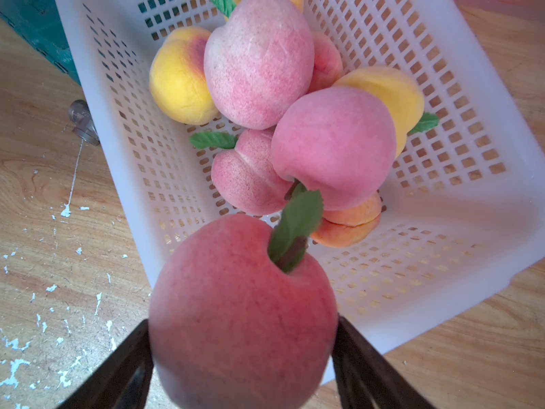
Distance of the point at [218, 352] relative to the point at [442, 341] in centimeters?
28.3
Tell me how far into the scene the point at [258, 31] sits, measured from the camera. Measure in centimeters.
13.6
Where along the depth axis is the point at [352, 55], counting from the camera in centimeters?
24.7
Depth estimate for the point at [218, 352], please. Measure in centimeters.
7.0
